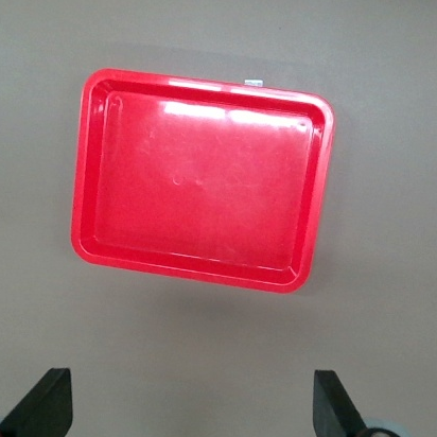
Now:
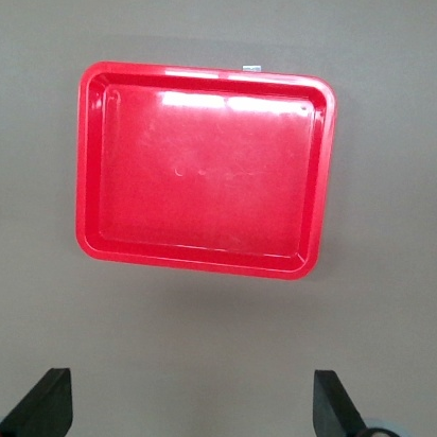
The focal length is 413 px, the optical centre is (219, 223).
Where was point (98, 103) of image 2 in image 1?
[100, 109]
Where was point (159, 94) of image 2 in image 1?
[161, 103]
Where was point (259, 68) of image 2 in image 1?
[260, 83]
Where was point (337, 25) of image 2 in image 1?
[339, 45]
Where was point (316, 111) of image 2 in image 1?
[315, 128]
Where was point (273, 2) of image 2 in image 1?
[277, 19]
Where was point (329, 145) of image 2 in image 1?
[326, 162]
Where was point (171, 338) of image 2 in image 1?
[160, 346]
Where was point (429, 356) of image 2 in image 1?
[416, 375]
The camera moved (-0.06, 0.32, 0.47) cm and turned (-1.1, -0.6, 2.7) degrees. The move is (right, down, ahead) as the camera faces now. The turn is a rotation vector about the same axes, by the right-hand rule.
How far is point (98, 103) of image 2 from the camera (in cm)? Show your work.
In image 1: (100, 109)
Lens distortion: small
Without the rotation = (100, 109) rotated by (1.1, 0.6, -2.7) degrees = (99, 106)
Disparity in y = 106 - 103 = 3 px, too small to triangulate
Depth ≈ 55.5 cm
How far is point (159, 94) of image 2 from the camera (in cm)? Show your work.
In image 1: (161, 103)
Lens distortion: small
Without the rotation = (161, 103) rotated by (1.1, 0.6, -2.7) degrees = (159, 97)
Disparity in y = 97 - 94 = 3 px, too small to triangulate
Depth ≈ 55.3 cm
